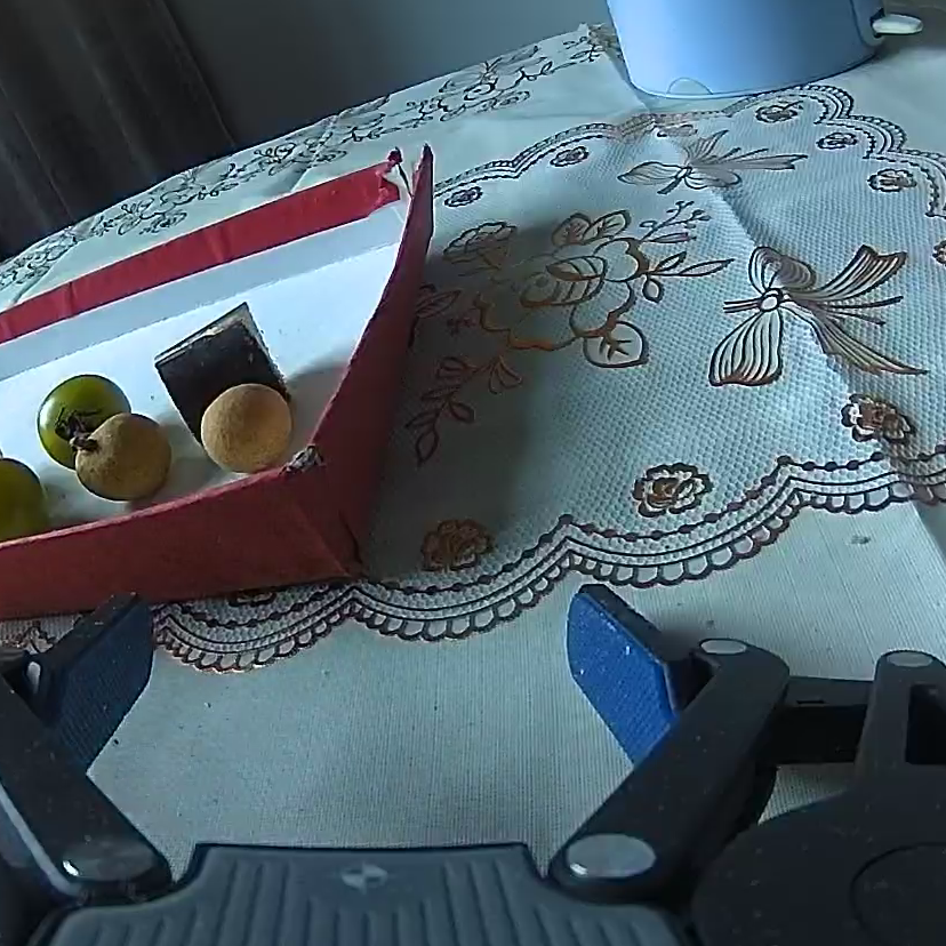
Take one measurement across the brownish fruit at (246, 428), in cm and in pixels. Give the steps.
Actual size ≈ 2.7 cm
Opposite edges: (200, 428), (291, 428)
Apparent size = 291 - 200 = 91 px
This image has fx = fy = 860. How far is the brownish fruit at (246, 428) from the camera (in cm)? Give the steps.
Distance = focal length × actual size / apparent size = 860 × 2.7 / 91 = 25.5 cm
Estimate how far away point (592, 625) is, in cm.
12.5
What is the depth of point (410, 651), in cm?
17.7
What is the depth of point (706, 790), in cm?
6.5
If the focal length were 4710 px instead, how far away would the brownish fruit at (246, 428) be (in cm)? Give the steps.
Distance = focal length × actual size / apparent size = 4710 × 2.7 / 91 = 139.7 cm
